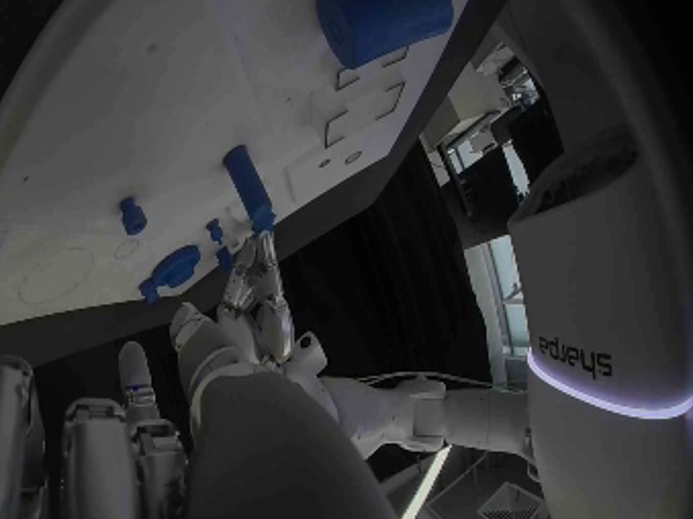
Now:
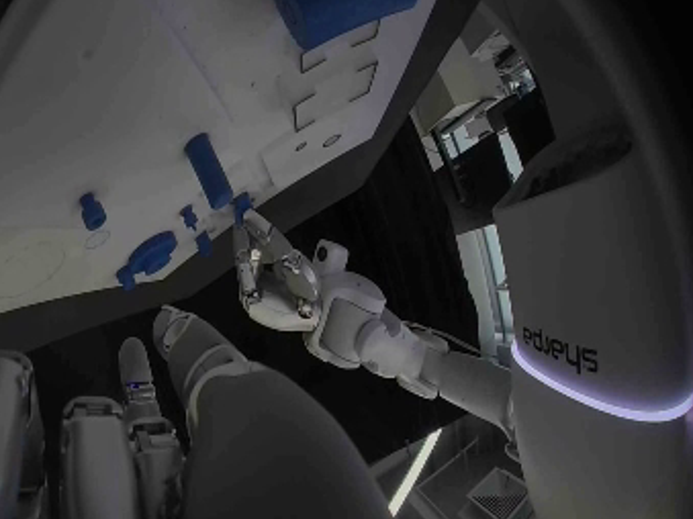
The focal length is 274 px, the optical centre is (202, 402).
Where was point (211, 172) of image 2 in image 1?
[249, 183]
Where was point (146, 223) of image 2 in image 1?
[173, 236]
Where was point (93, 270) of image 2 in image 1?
[118, 281]
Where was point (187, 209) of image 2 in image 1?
[213, 223]
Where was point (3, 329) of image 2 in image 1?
[24, 338]
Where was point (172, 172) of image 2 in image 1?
[207, 184]
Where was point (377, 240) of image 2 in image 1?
[386, 256]
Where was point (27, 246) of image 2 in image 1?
[58, 250]
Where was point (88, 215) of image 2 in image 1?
[129, 219]
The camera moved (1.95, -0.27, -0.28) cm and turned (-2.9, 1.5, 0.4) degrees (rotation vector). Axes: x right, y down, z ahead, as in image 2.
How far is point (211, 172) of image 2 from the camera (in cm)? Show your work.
In image 1: (249, 183)
Lens distortion: too large to triangulate
Depth by eye ≈ 14.1 cm
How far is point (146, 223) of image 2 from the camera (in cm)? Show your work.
In image 1: (173, 236)
Lens distortion: too large to triangulate
Depth by eye ≈ 23.9 cm
